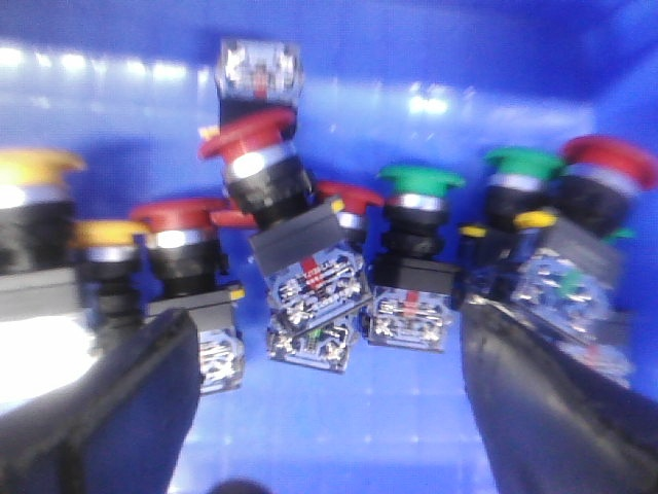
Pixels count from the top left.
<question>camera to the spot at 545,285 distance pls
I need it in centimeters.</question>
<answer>19.2cm.</answer>
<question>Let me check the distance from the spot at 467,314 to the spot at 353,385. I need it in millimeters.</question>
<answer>136mm.</answer>
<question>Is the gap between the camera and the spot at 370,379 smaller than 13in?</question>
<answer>Yep.</answer>
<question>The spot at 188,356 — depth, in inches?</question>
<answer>4.1in.</answer>
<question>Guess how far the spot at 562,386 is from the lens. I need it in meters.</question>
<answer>0.077m.</answer>
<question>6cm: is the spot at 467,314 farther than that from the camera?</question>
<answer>Yep.</answer>
